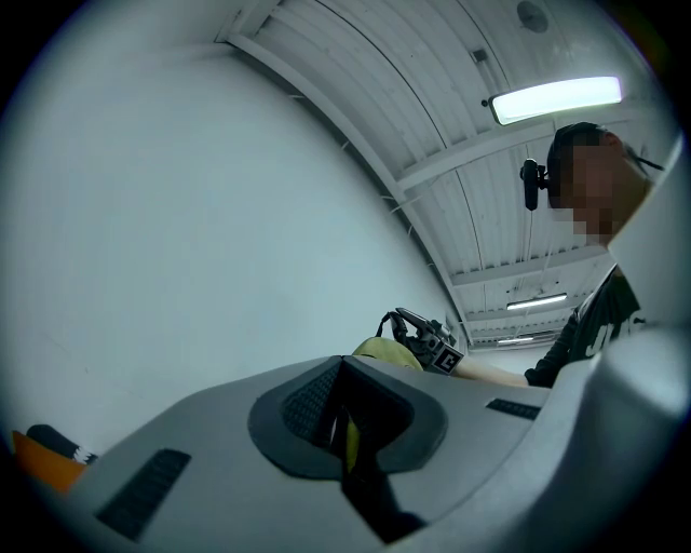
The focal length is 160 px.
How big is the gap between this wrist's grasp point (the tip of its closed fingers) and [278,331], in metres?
0.50

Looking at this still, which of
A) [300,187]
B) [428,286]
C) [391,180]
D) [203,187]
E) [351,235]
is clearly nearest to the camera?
[203,187]

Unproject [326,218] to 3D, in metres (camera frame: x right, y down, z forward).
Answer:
(-0.098, -0.309, 0.827)

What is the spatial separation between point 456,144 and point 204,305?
1789 mm

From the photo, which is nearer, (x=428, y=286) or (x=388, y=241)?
(x=388, y=241)

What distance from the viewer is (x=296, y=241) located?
0.66m

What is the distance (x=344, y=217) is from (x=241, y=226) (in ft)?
1.97

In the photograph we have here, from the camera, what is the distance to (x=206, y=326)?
36.7 cm

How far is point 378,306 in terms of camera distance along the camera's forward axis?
1.02m

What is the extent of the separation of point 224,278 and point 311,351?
16.16 inches

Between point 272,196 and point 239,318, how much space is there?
0.50m

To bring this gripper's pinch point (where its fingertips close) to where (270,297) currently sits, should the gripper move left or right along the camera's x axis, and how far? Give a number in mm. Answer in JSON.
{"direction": "left", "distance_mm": 267}

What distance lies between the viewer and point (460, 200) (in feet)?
4.48

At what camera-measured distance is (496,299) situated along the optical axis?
2844 millimetres

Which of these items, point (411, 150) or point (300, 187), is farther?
point (411, 150)

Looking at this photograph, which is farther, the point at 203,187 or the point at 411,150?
the point at 411,150

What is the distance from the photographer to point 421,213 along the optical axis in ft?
5.38

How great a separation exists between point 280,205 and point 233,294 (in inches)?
16.00

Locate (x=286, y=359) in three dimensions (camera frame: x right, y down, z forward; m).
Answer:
(-0.205, 0.287, 0.520)

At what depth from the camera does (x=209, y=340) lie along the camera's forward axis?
36.3 cm

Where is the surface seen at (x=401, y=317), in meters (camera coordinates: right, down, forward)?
(0.137, 0.098, 0.384)

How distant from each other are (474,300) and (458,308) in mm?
475

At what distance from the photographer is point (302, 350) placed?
1.886ft

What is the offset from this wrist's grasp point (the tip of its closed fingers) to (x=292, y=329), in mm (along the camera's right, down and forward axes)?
(-202, 139, 456)

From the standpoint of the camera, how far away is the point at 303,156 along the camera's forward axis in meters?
0.79

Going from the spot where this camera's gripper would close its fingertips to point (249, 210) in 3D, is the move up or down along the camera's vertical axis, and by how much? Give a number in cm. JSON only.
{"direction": "up", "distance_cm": 30.4}

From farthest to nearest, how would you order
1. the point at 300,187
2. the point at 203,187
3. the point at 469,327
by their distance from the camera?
the point at 469,327, the point at 300,187, the point at 203,187
